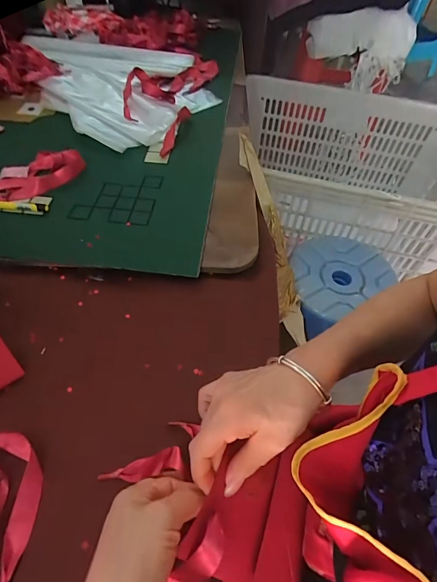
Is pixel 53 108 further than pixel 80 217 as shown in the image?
Yes

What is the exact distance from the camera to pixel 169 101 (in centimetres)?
68.7

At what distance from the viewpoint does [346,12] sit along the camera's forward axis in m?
1.145

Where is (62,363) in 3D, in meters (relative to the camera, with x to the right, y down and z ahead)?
(-0.172, 0.080, 0.379)

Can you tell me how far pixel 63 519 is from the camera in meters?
0.296

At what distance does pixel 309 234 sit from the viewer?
0.917m

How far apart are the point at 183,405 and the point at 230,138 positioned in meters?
0.509

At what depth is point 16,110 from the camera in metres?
0.678

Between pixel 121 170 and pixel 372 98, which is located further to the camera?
pixel 372 98

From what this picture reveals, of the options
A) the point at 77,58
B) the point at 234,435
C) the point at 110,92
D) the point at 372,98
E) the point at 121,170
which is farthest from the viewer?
the point at 372,98

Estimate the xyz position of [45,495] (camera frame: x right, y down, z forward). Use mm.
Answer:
(-153, 181, 304)

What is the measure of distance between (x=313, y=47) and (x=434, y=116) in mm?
506

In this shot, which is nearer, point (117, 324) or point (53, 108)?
point (117, 324)

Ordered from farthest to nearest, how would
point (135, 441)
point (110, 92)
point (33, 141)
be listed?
point (110, 92) > point (33, 141) > point (135, 441)

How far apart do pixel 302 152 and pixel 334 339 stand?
1114 millimetres

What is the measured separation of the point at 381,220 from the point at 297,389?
0.694 meters

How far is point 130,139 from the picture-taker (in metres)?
0.606

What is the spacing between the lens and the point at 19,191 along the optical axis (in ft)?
1.697

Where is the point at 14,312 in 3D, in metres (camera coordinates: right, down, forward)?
(-0.245, 0.026, 0.413)

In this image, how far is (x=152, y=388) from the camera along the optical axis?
0.373m

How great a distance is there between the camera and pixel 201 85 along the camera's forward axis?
0.755 m

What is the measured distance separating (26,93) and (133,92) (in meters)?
0.223

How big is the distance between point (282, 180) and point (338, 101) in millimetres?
491
